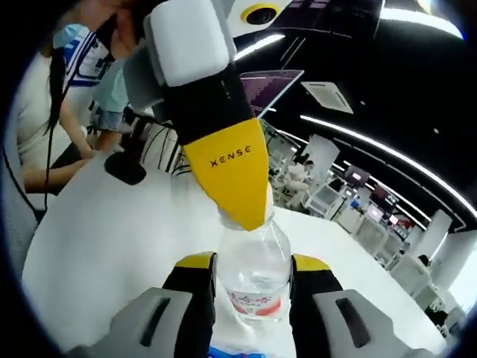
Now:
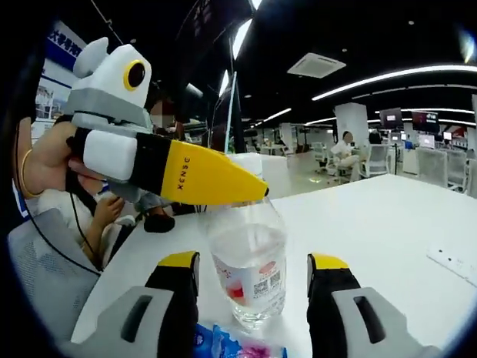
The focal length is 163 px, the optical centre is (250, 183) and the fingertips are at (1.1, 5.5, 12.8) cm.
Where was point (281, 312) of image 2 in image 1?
[274, 321]
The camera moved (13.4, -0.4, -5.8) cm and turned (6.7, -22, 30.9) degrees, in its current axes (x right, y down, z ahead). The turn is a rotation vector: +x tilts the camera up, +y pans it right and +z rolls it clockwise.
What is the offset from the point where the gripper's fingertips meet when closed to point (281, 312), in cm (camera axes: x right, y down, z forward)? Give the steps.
In image 1: (274, 321)
Lens distortion: too large to triangulate
Depth ≈ 14.2 cm
Right of the camera ≈ 3.6 cm
Down from the camera ≈ 15.1 cm
From the fingertips = (right, down, depth) − fingertips = (3.6, 15.1, 14.2) − (1.1, 5.5, 12.8) = (2.5, 9.6, 1.4) cm
Between the fingers? no
